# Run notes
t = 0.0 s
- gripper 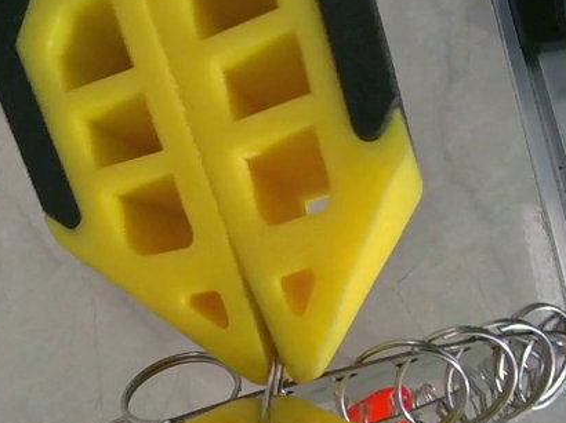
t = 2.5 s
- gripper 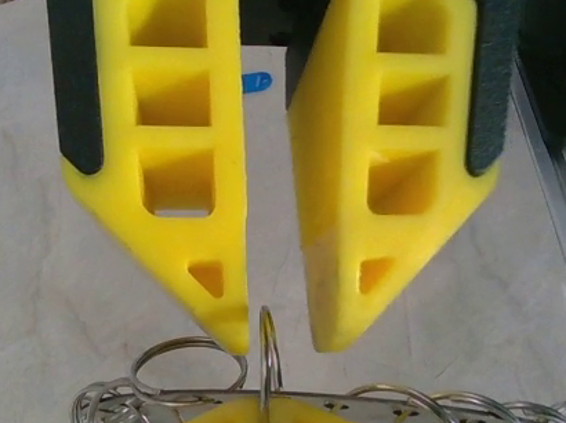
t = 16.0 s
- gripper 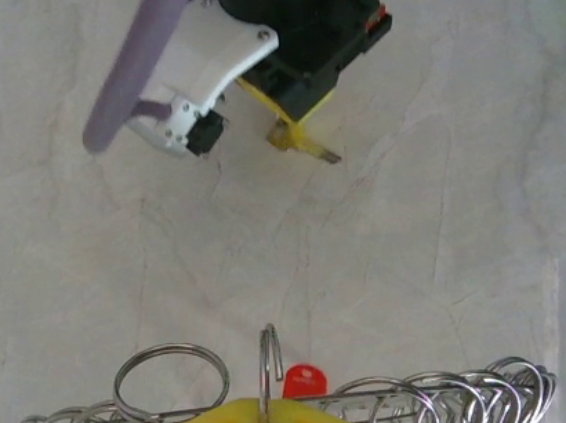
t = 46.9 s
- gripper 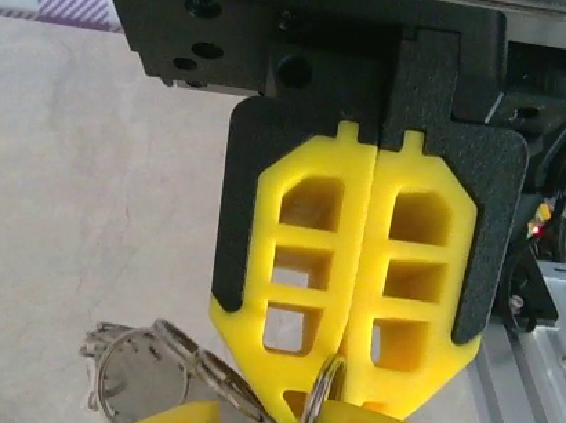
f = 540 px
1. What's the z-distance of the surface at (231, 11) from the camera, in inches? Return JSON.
{"value_in": 4}
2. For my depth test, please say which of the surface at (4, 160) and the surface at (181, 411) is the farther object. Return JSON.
{"value": "surface at (4, 160)"}
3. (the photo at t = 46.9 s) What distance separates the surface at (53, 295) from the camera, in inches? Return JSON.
{"value_in": 14}
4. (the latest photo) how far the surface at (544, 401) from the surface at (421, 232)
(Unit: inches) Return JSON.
{"value_in": 12}
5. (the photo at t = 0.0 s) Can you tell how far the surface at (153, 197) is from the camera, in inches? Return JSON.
{"value_in": 3}
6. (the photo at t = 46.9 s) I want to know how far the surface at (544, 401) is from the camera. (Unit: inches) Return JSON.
{"value_in": 14}
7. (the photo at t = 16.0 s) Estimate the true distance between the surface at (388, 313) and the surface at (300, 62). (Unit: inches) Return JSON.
{"value_in": 6}
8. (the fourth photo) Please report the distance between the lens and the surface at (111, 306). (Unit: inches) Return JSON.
{"value_in": 14}
